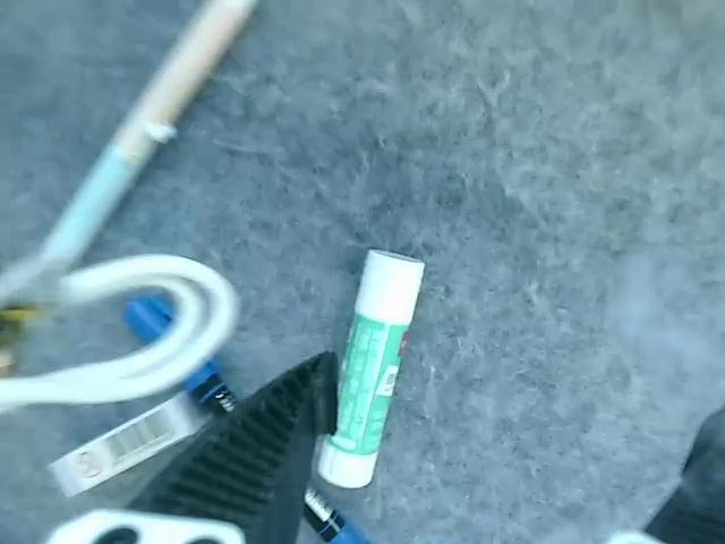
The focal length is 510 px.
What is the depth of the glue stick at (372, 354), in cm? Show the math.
Real span ≈ 8.3 cm
Opposite edges: (341, 487), (397, 254)
Span in pixels = √((397 − 341)² + (487 − 254)²) = 240 px
Distance = focal length × real span ÷ span in pixels = 510 × 8.3 ÷ 240 = 17.6 cm
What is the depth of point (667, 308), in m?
0.17
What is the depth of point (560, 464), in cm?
18.3
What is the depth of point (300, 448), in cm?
10.2
